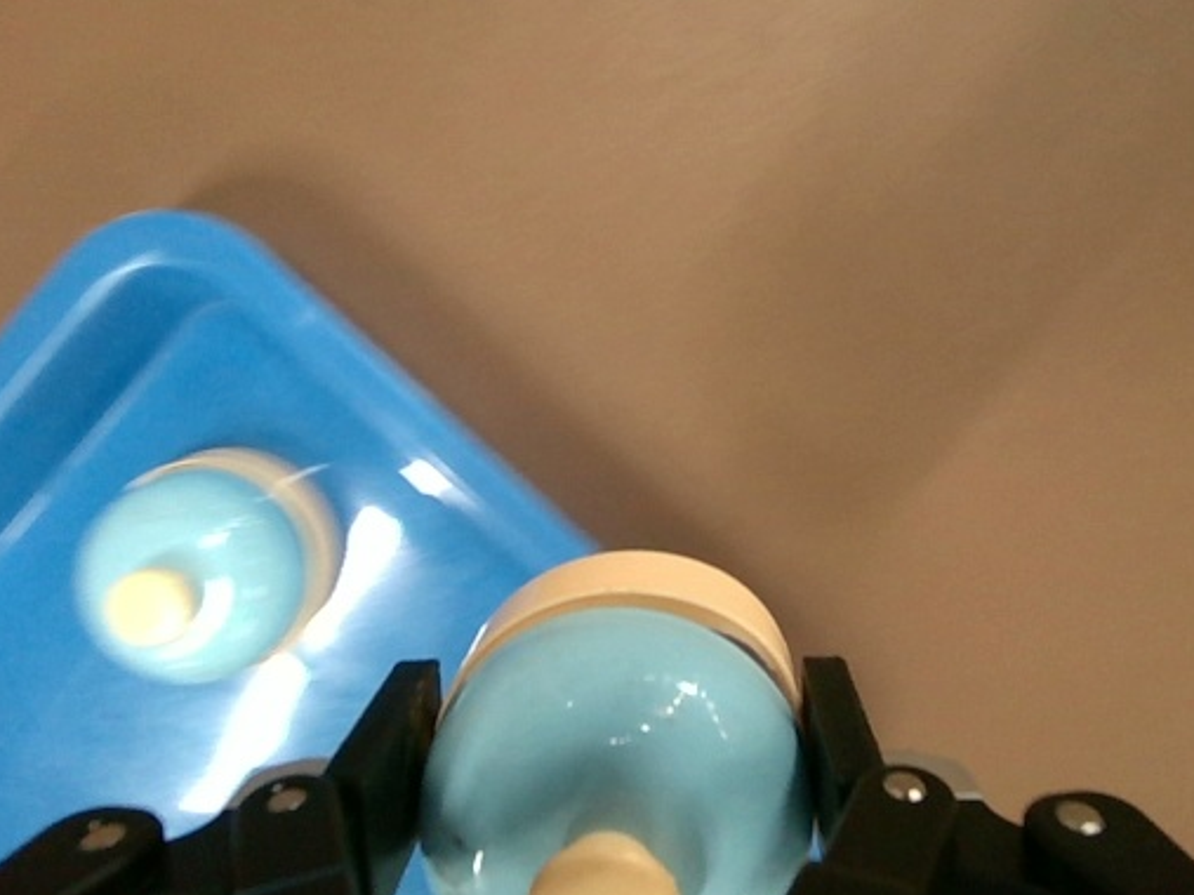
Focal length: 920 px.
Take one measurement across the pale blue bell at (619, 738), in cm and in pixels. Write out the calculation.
Real size ≈ 5.0 cm
Opposite edges: (436, 738), (801, 738)
Apparent size = 801 - 436 = 365 px
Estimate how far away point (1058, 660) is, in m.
0.273
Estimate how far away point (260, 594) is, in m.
0.237
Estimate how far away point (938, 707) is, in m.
0.276
